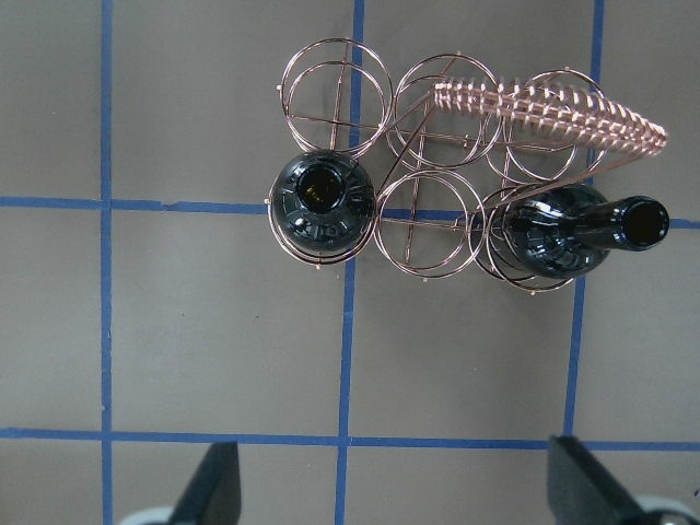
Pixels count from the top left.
Relative to my gripper, is the bottle at pixel [322, 197] on the left or the right?
left
Depth estimate for the bottle at pixel [322, 197], please. Give it in inches. Round it.
10 inches
Homework: in the wrist camera image, how far above or below the gripper axis is the bottle at pixel [322, 197]? Give it in inches. Round it.
up: 3 inches
